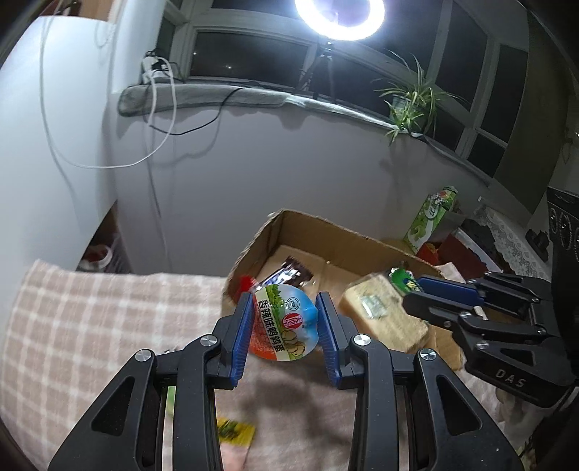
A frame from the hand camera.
i need the depth for the point at (149, 170)
(in mm) Leave out the unit.
497
Distance of the point at (235, 239) from the lens? (in mm) Leave out the unit.
705
Next: depth of the point at (321, 134) minus depth of the point at (271, 322). (in mm) Leave out the unit.
428
How far away from the viewer does the point at (414, 164) sit? (in mm) Leave out the unit.
642
between the point at (345, 95) and the point at (265, 226) which is further from camera
point at (345, 95)
